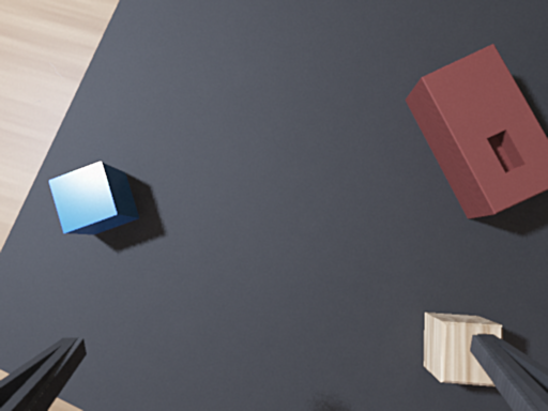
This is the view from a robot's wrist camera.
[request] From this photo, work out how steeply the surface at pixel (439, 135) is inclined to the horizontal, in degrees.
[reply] 90 degrees
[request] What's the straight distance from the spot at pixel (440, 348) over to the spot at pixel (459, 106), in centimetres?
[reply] 10.8 centimetres
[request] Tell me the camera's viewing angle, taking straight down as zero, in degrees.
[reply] 7 degrees
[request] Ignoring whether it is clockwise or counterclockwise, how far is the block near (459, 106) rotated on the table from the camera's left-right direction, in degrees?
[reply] 65 degrees
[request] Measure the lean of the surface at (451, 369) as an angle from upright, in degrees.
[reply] 89 degrees
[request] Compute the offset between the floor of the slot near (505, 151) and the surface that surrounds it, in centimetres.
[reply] 0.9 centimetres
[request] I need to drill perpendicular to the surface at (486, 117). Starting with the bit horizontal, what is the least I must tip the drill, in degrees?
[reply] 90 degrees
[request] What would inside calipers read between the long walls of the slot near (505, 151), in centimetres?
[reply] 1.0 centimetres
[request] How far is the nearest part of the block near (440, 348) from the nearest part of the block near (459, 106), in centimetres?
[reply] 4.8 centimetres
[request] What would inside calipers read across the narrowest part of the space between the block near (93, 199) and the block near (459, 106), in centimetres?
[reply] 15.4 centimetres
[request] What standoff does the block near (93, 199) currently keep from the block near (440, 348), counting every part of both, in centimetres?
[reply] 15.5 centimetres
